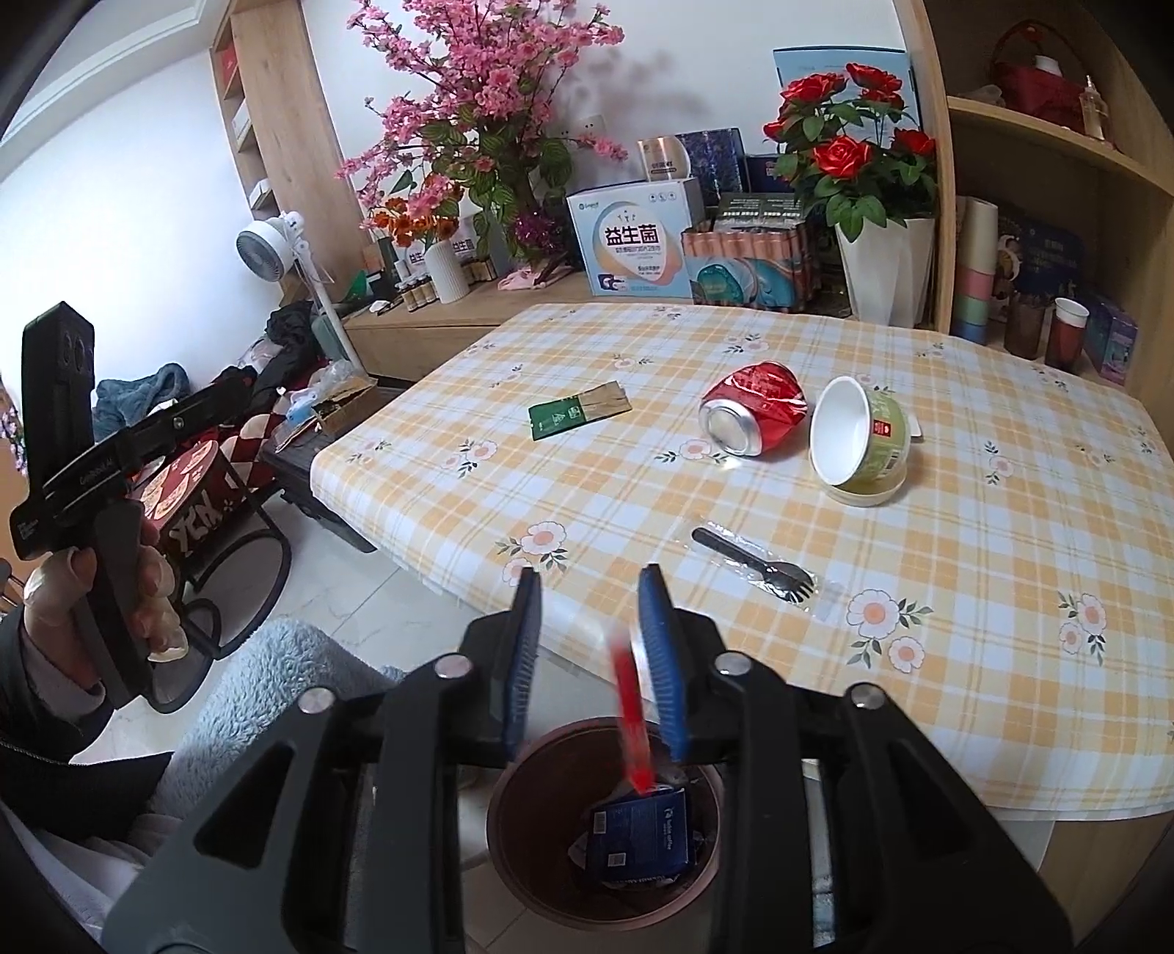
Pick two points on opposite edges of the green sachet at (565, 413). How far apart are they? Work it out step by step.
True span ~ 11.7 cm
Endpoints: (531, 424), (626, 394)
Span in the image = sqrt((626 - 531)**2 + (424 - 394)**2) = 100 px
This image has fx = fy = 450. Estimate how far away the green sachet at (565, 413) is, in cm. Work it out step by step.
Distance from the camera = focal length * true span / span in the image = 450 * 11.7 / 100 = 52.6 cm
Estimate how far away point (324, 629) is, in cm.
100.1
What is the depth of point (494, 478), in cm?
46.9
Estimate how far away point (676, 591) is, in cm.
31.4
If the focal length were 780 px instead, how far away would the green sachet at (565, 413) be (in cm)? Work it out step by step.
Distance from the camera = focal length * true span / span in the image = 780 * 11.7 / 100 = 91.3 cm
